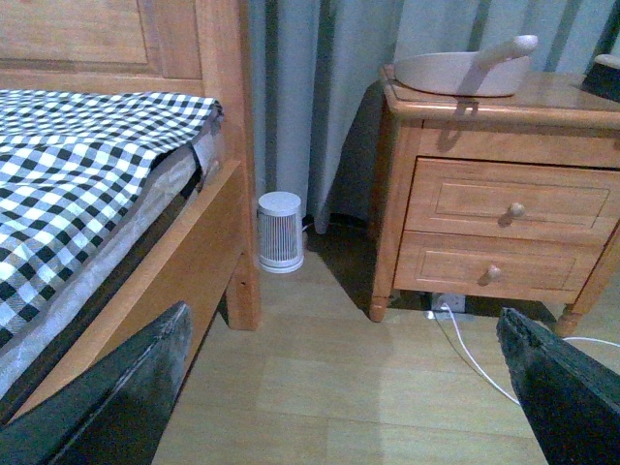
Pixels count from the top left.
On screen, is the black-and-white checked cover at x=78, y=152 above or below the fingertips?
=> above
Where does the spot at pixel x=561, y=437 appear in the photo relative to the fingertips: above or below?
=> below
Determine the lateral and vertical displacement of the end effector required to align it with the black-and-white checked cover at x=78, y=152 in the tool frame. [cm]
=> left 22.9 centimetres, then down 4.4 centimetres
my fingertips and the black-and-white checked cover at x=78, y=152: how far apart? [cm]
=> 36.6 centimetres
